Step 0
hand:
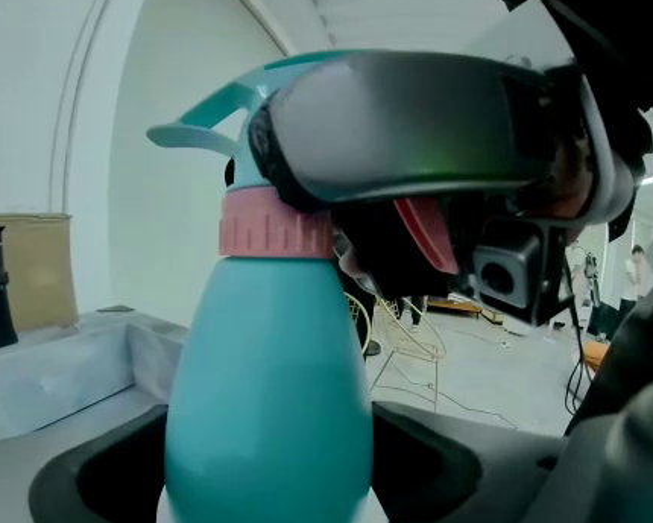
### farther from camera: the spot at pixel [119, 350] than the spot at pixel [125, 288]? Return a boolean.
False

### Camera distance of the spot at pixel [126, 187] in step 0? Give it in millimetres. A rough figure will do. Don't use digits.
Five hundred fifty-nine millimetres.

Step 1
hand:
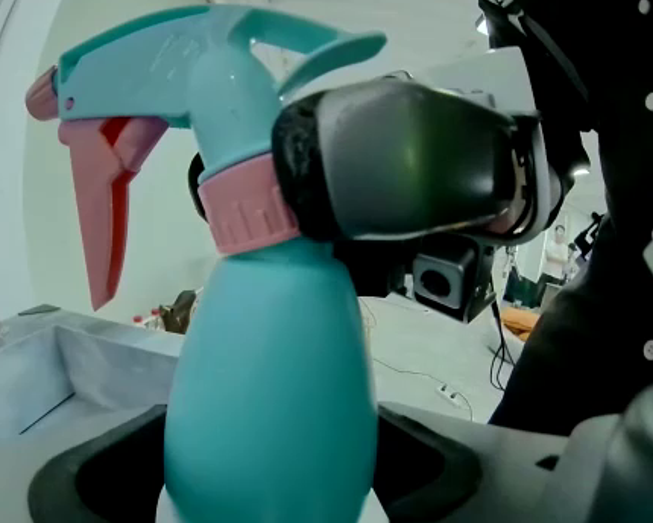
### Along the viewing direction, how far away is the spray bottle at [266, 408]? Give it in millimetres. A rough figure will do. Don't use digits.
Forty-five millimetres.

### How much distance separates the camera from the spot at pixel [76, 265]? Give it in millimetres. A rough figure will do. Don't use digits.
Four hundred fifty-one millimetres.

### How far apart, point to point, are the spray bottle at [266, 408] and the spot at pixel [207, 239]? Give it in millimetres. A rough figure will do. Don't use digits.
One thousand seven hundred seven millimetres.

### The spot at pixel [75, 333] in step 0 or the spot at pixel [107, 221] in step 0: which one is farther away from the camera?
The spot at pixel [107, 221] in step 0.

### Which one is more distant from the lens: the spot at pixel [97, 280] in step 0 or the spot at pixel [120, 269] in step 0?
The spot at pixel [120, 269] in step 0.

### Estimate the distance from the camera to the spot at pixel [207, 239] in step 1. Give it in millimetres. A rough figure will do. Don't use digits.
One thousand five hundred fifteen millimetres.

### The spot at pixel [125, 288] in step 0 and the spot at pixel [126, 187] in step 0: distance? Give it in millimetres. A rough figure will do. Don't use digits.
Three hundred forty-three millimetres.

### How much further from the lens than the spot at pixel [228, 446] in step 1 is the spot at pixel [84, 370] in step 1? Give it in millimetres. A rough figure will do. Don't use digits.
One hundred forty-one millimetres.

